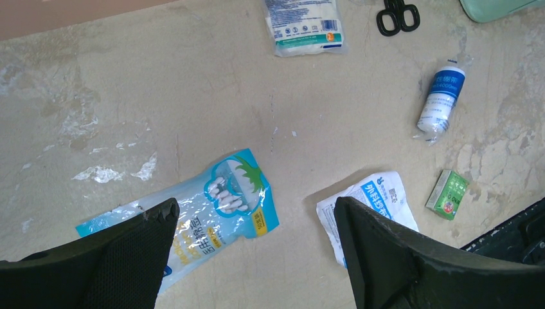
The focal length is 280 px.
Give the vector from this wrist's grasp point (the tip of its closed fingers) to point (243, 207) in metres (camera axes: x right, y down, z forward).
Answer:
(-0.025, 0.025, 0.127)

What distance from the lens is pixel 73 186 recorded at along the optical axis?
0.25 metres

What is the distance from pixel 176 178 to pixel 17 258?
0.15 metres

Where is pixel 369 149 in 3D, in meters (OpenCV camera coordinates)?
(0.114, -0.009, 0.336)

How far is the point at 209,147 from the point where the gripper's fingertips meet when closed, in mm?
152

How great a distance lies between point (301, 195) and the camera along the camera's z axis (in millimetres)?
312

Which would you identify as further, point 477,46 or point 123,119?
point 477,46

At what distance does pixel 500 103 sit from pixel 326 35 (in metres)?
0.29

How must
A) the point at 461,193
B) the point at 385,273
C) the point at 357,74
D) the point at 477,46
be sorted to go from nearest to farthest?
the point at 385,273
the point at 357,74
the point at 461,193
the point at 477,46

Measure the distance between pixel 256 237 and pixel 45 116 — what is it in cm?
22.8

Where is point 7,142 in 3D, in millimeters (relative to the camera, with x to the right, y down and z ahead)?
(-231, -12, 234)

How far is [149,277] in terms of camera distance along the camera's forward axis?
0.11m

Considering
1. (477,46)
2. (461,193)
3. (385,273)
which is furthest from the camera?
(477,46)

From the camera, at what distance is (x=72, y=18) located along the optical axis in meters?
0.24

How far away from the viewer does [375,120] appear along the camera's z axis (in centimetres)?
33.8

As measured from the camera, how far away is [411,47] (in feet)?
1.16

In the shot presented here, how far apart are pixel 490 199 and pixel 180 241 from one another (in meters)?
0.42

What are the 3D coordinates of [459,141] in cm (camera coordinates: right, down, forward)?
(25.1, -2.2, 37.7)

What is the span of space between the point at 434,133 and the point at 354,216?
259 millimetres

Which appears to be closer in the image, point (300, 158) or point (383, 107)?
point (300, 158)

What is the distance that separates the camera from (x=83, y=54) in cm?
24.9

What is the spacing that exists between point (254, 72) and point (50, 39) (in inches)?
7.29

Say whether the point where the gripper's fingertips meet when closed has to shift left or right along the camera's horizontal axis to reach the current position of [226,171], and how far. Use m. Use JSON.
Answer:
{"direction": "left", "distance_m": 0.042}

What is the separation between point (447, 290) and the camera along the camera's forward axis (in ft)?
0.21

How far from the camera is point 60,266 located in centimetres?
6.7

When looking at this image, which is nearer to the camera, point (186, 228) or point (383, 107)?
point (186, 228)

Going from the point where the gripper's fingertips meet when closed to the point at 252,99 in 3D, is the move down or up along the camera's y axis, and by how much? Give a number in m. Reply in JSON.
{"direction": "up", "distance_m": 0.086}
